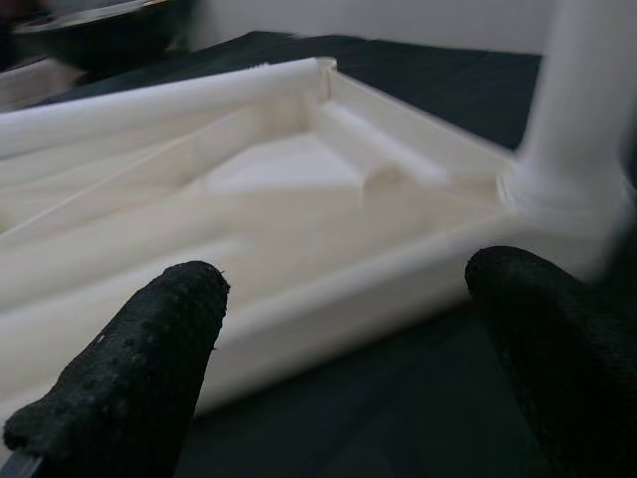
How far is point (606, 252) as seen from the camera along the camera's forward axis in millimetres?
175

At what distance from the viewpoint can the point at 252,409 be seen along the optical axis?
0.146m

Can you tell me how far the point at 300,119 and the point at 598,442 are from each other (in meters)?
0.331

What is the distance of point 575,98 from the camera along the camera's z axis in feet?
0.480

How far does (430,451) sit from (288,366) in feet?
0.190

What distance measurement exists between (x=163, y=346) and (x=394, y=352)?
0.359 feet

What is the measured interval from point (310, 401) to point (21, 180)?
28.8 cm

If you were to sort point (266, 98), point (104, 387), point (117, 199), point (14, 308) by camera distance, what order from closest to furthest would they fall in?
point (104, 387)
point (14, 308)
point (117, 199)
point (266, 98)

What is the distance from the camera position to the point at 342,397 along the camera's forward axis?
14.4cm

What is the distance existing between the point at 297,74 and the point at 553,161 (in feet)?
0.874

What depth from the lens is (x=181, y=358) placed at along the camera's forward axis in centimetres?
7.1

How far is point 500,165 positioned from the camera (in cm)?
19.3

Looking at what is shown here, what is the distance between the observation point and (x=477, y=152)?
207mm

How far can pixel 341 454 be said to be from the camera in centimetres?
12.9

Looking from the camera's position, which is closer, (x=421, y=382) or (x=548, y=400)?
(x=548, y=400)

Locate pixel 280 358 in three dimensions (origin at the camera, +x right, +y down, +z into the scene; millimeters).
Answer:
(-15, 43, 148)

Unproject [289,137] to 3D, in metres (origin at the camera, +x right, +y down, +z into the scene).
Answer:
(-0.027, -0.090, 0.341)

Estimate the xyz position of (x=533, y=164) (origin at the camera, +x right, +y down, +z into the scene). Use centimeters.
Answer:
(9.1, -3.3, 16.7)

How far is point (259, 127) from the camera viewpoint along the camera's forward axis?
0.342 m

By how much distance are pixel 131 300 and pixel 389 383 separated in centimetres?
10.0

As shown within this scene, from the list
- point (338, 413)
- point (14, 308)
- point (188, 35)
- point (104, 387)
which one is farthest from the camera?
point (188, 35)

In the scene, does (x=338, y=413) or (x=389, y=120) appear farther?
(x=389, y=120)

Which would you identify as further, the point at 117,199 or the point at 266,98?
the point at 266,98
